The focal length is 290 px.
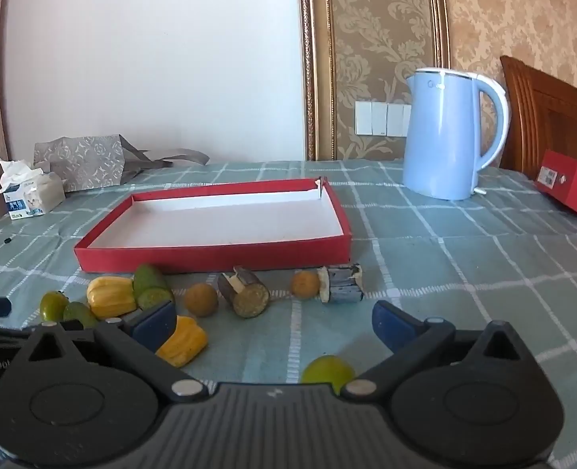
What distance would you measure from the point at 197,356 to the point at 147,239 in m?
0.219

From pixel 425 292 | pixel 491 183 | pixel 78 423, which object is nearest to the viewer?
pixel 78 423

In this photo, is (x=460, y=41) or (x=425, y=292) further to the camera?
(x=460, y=41)

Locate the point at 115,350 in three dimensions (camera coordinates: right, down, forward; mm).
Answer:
(-47, 32, 66)

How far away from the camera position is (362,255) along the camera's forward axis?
0.331 meters

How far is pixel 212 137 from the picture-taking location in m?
0.847

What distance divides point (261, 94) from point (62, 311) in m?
0.761

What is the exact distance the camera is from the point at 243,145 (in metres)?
0.857

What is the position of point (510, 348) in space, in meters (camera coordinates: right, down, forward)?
(0.065, 0.033, 0.063)

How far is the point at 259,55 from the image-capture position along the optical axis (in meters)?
0.737

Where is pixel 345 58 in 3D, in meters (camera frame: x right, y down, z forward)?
(0.152, -0.447, 0.655)

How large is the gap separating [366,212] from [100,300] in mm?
368

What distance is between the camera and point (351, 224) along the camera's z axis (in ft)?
1.312

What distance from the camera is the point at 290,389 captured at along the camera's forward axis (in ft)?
0.186

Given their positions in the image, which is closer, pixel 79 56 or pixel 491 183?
pixel 491 183

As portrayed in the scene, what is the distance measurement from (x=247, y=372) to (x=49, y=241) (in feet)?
1.343

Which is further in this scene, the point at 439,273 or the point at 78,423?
the point at 439,273

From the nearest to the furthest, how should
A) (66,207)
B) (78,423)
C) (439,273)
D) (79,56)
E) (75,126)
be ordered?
(78,423), (439,273), (66,207), (79,56), (75,126)

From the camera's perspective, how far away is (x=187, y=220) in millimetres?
414

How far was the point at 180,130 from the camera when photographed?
836 mm

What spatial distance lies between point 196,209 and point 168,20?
68.6 cm

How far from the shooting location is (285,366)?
200 mm

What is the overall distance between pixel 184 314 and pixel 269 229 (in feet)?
0.552
